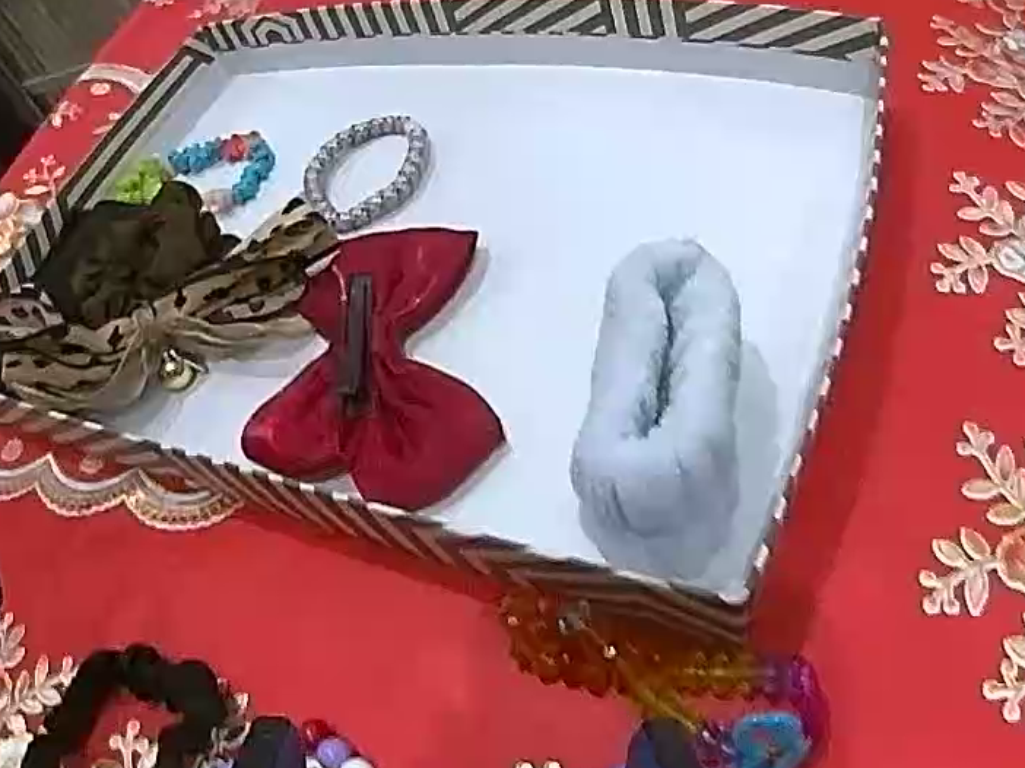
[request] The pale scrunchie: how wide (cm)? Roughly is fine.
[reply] 3
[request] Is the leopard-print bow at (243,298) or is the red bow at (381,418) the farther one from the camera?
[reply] leopard-print bow
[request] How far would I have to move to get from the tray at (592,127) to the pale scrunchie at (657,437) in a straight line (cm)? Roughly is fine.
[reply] 18
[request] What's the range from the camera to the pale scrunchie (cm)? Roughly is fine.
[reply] 20
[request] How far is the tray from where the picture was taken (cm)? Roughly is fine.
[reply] 32
